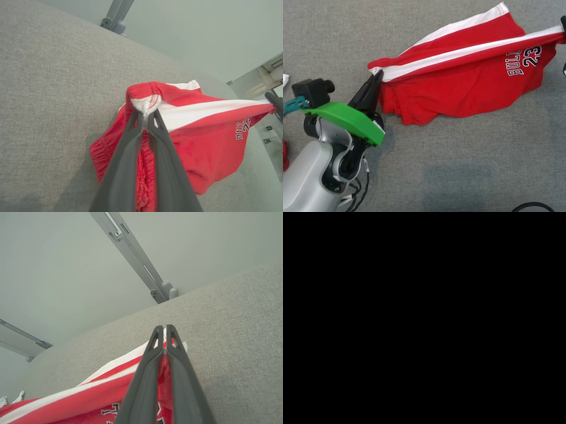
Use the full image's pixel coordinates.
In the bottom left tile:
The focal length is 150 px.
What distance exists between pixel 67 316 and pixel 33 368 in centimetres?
38.4

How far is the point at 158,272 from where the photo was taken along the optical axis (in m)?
0.549

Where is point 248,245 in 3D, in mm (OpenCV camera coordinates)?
(339, -234, 416)

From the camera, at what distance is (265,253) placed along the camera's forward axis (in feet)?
1.376

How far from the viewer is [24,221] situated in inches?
18.58

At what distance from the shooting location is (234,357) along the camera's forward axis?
16.1 cm

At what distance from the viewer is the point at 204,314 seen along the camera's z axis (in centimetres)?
22.5

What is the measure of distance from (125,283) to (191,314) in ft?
1.356

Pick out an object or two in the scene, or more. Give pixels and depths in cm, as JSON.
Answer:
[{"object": "grey metal rail", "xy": [136, 256], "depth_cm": 51.1}]

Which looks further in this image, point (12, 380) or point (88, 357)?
point (12, 380)

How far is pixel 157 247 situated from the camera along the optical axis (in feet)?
1.567

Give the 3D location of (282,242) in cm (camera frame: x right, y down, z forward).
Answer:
(44.0, -23.9, 38.6)

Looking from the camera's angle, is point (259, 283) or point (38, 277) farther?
point (38, 277)

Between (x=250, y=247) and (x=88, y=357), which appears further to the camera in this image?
(x=250, y=247)

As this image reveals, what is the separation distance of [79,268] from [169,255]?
0.341 m

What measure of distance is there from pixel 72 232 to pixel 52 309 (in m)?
0.449

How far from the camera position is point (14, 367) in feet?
3.087

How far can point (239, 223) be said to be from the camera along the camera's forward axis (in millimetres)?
378
